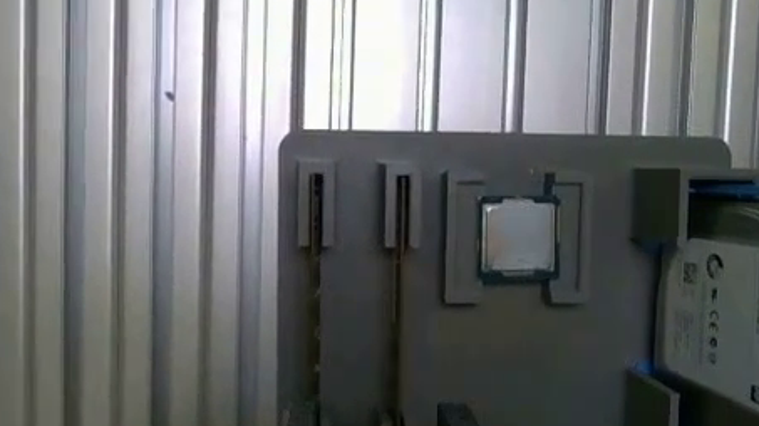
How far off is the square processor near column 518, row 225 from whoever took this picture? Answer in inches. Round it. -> Close to 11in.
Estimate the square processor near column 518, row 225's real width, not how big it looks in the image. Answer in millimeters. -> 34mm or so.
